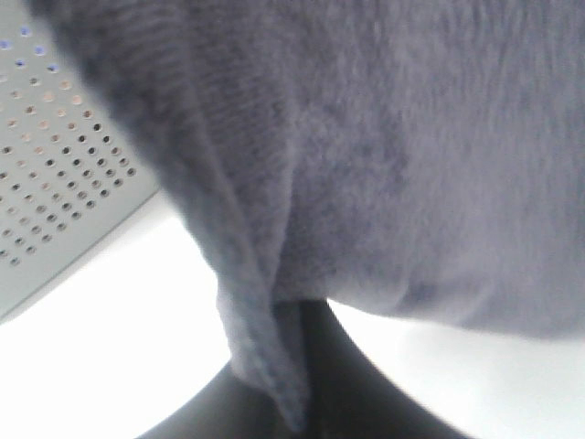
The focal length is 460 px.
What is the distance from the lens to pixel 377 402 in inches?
2.73

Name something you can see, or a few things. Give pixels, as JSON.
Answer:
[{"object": "towel", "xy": [411, 155]}]

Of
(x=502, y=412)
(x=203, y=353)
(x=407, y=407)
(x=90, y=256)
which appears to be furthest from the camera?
(x=90, y=256)

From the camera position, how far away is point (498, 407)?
207 millimetres

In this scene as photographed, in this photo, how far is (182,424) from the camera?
63 mm

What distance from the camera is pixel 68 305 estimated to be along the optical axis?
0.833ft

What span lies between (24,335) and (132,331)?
0.060 meters

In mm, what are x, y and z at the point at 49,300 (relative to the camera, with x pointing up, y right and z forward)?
(-54, -135, 256)

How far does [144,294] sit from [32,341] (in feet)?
0.205

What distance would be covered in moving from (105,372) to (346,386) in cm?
19.8

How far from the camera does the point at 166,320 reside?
242 millimetres

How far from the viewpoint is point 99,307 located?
0.251 meters

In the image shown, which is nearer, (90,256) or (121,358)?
(121,358)

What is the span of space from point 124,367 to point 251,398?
0.189 metres

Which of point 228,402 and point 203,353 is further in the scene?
point 203,353

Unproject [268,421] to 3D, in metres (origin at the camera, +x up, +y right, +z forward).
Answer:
(-0.030, -0.003, 0.064)

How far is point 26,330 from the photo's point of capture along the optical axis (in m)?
0.248

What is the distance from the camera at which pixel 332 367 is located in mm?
80
